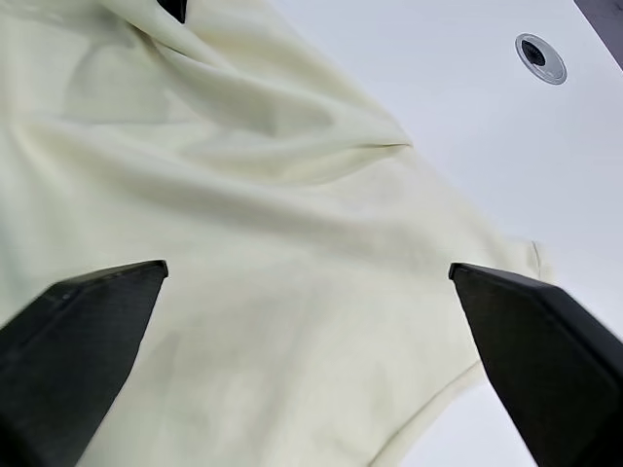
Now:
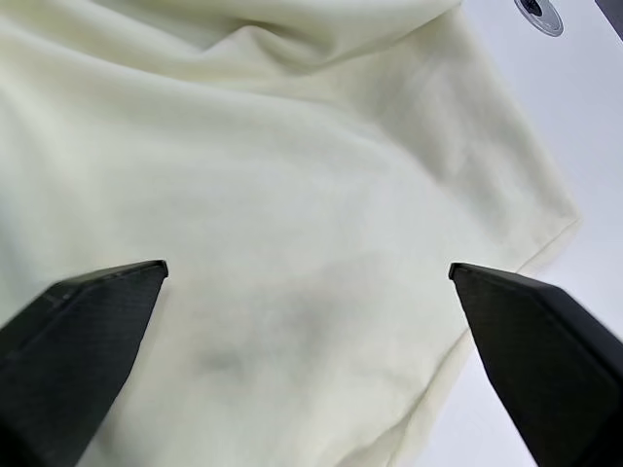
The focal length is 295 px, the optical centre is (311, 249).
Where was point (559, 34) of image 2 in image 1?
[561, 83]
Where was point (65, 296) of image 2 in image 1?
on the gripper
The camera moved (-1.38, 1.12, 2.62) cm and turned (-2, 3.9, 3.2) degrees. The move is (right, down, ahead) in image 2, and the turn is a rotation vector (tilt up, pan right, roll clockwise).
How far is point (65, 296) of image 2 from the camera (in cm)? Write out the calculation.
In image 1: it moves with the camera, so can't triangulate
Depth by eye ~ 6.2 cm
